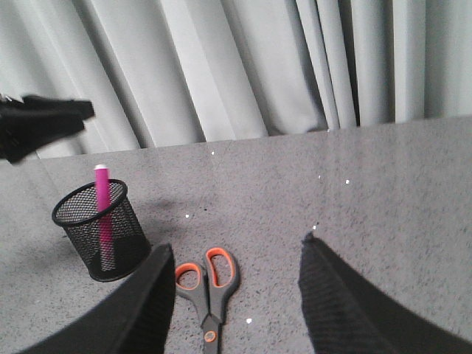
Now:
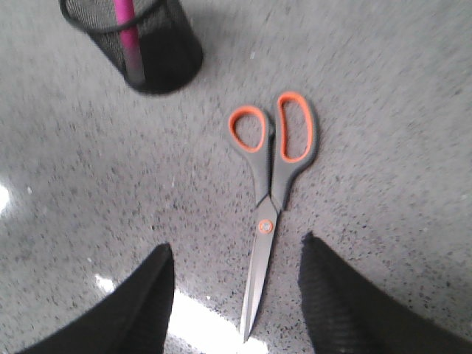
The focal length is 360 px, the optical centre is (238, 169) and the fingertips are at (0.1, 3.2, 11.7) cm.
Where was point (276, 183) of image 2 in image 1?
[213, 304]
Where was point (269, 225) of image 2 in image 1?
[213, 334]
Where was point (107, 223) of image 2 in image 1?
out of view
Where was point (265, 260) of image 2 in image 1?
out of view
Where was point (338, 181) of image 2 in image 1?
[258, 293]
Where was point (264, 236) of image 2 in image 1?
[210, 343]
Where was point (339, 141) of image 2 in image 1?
[253, 269]
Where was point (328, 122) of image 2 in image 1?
[244, 260]
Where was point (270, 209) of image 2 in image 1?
[211, 323]
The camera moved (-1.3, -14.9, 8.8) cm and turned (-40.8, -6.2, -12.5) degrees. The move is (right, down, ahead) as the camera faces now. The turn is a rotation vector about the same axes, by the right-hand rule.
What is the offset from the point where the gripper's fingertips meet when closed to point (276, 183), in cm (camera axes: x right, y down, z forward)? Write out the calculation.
Match in image 1: (213, 304)
Lens distortion: small
Corrected for the turn = (213, 304) rotated by (40.8, 6.2, 12.5) degrees = (254, 34)
Disparity in y = 34 - 183 = -149 px
Pixels from centre = 34 - 169 = -135 px
Depth = (focal length × move down - pixels from centre × move ahead) / disparity = (360 × (-14.9) - (-135) × 8.8) / (-149) = (-5364 - (-1188)) / (-149) = -4176 / (-149) = 28.0 cm
Right of the camera = (x - centre x) × depth / focal length = (276 - 238) × 28.0 / 360 = 3.0 cm
Down from the camera = (y - centre y) × depth / focal length = (183 - 169) × 28.0 / 360 = 1.1 cm
From the fingertips = (right, down, depth) - fingertips = (3.0, 1.1, 28.0) - (0.1, 3.2, 11.7) = (2.9, -2.1, 16.3) cm
Would the fingertips close on that exact spot? no
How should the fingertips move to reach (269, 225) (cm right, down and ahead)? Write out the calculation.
Match in image 1: (213, 334)
Lens distortion: small
Corrected for the turn = (213, 334) rotated by (40.8, 6.2, 12.5) degrees = (249, 62)
Disparity in y = 62 - 225 = -163 px
Pixels from centre = 62 - 169 = -107 px
Depth = (focal length × move down - pixels from centre × move ahead) / disparity = (360 × (-14.9) - (-107) × 8.8) / (-163) = (-5364 - (-941.6)) / (-163) = -4422.4 / (-163) = 27.1 cm
Right of the camera = (x - centre x) × depth / focal length = (269 - 238) × 27.1 / 360 = 2.3 cm
Down from the camera = (y - centre y) × depth / focal length = (225 - 169) × 27.1 / 360 = 4.2 cm
From the fingertips = (right, down, depth) - fingertips = (2.3, 4.2, 27.1) - (0.1, 3.2, 11.7) = (2.2, 1.0, 15.4) cm
Would the fingertips close on that exact spot? no
